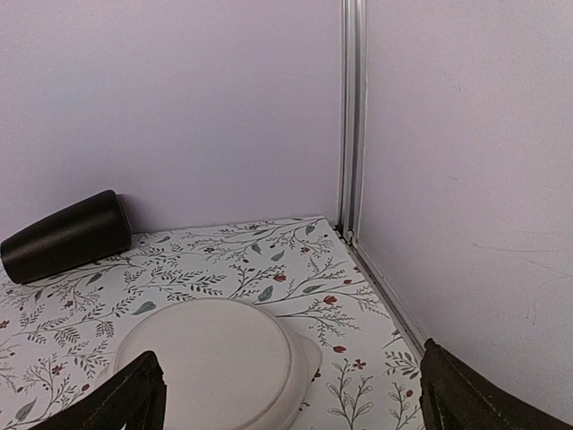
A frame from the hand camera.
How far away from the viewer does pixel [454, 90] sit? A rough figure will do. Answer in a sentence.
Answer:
Measured from the camera, pixel [454, 90] is 0.24 m away.
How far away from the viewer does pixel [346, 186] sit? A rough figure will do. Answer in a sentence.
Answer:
Measured from the camera, pixel [346, 186] is 0.52 m away.
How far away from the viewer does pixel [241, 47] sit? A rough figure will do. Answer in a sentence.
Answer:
Measured from the camera, pixel [241, 47] is 0.41 m away.
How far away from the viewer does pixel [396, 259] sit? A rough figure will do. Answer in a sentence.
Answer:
Measured from the camera, pixel [396, 259] is 0.40 m away.
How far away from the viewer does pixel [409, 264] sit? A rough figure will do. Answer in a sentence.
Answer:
Measured from the camera, pixel [409, 264] is 0.36 m away.
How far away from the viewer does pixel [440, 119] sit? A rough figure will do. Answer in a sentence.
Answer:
Measured from the camera, pixel [440, 119] is 0.28 m away.
